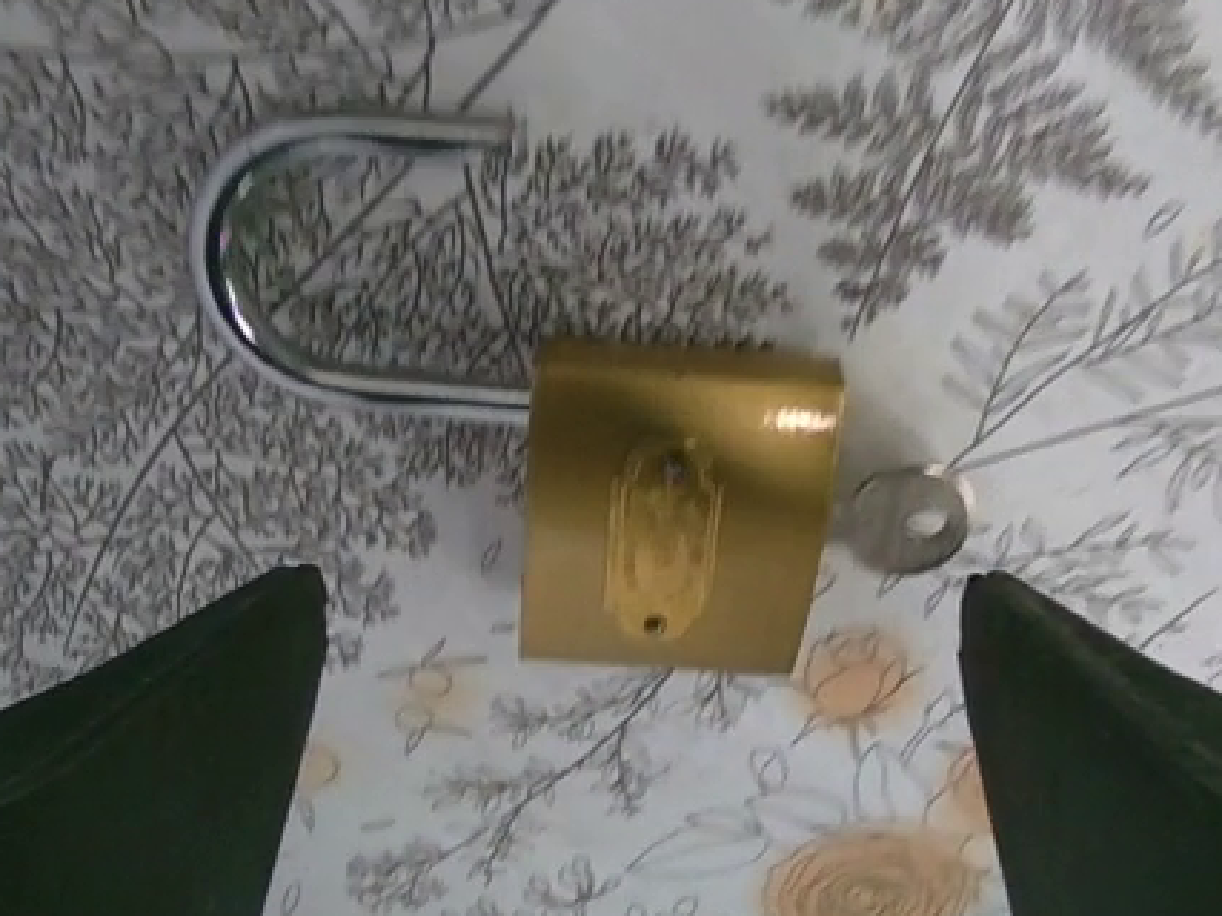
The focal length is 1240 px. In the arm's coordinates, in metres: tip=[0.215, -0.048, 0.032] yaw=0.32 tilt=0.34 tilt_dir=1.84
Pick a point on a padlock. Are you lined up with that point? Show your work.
Padlock: at (685, 436)
Spot straight below the gripper: (643, 534)
Offset right in the picture ≈ 0.005 m
Offset up in the picture ≈ 0.013 m
Picture right, in the arm's axes = (cos(yaw), sin(yaw)) = (cos(0.32), sin(0.32)) = (0.949, 0.315)
Picture up, in the arm's axes = (-sin(yaw), cos(yaw)) = (-0.315, 0.949)
Move = offset right × picture right + offset up × picture up = 0.005 × (0.949, 0.315) + 0.013 × (-0.315, 0.949) = (0.001, 0.014) m
Goal = tip + move = (0.215, -0.048) + (0.001, 0.014) = (0.216, -0.034) m
Length of the move = √(0.001² + 0.014²) = 0.014 m
Lined up (within 0.02 m)? 0.014 < 0.02, so yes
